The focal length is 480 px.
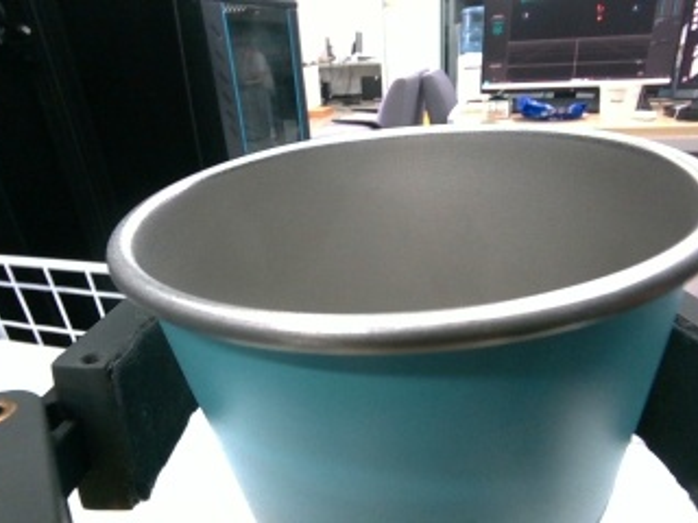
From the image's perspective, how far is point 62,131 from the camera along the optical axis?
1187mm

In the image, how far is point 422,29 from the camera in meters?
4.54

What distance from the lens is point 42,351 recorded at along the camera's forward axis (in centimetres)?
25.6

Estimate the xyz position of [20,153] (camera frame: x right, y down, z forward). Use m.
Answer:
(-0.802, -0.264, 1.168)

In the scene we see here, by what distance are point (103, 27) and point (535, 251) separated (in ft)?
4.39

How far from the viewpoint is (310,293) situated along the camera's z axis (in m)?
0.13

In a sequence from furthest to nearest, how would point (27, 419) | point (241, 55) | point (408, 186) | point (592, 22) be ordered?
point (592, 22) > point (241, 55) > point (408, 186) > point (27, 419)

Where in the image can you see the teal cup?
[422,436]

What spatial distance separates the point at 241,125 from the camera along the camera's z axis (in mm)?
1352

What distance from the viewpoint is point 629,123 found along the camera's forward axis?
4.192 ft

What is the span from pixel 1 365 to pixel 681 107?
1.58 metres

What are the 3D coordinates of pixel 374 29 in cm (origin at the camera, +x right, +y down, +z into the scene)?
(24.7, -227.6, 462.0)

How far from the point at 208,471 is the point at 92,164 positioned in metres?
1.29

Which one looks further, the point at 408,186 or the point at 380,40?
the point at 380,40

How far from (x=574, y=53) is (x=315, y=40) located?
12.208ft

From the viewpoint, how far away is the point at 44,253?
1262mm

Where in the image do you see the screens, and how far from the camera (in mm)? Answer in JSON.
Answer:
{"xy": [651, 44], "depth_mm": 1515}

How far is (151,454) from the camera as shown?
0.08 m

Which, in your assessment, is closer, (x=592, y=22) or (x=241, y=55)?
(x=241, y=55)
